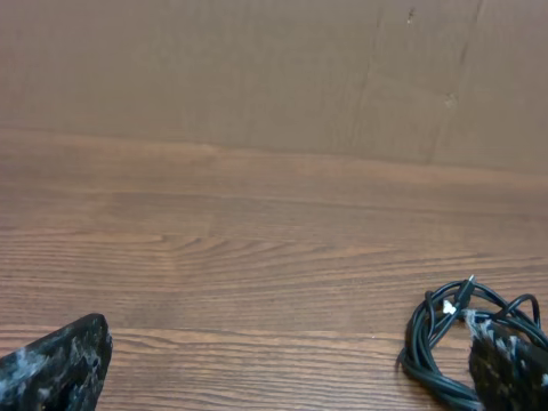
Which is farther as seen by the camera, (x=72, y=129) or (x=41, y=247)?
(x=72, y=129)

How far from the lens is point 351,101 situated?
0.588 meters

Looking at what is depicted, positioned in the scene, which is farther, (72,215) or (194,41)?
(194,41)

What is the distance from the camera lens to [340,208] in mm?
466

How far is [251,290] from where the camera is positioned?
0.335 metres

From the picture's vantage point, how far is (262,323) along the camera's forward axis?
304 mm

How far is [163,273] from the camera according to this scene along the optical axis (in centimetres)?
34.6

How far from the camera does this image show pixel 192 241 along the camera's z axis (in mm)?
388

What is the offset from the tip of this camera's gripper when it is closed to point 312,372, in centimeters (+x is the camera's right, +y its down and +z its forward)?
(2.4, 8.8, 17.4)

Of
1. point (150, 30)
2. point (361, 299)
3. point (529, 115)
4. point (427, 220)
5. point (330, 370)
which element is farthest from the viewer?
point (529, 115)

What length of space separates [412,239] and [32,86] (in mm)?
584

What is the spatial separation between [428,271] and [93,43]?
1.772ft

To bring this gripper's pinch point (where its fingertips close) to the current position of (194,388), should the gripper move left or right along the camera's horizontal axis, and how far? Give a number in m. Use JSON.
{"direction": "left", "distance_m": 0.058}

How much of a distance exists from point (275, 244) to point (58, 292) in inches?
7.84

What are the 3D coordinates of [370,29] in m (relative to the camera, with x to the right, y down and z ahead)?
(0.142, -0.258, 0.534)

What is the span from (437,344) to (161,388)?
0.710 feet

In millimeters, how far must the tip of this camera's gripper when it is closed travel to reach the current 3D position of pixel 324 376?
198

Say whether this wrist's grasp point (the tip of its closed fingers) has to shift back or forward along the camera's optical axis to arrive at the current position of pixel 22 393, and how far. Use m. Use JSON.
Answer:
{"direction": "back", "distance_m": 0.026}

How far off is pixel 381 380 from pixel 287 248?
0.163 m

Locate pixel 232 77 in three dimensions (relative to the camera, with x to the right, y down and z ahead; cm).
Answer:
(-6.2, -19.5, 56.7)

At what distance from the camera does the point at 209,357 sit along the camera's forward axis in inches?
10.82

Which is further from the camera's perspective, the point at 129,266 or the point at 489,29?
the point at 489,29

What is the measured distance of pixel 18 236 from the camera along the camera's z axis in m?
0.373

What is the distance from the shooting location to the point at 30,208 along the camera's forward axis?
1.359 feet

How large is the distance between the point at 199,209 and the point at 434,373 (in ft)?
0.964

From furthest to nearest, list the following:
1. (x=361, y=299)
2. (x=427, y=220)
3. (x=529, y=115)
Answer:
(x=529, y=115)
(x=427, y=220)
(x=361, y=299)

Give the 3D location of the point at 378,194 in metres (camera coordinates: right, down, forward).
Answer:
(0.144, -0.015, 0.504)
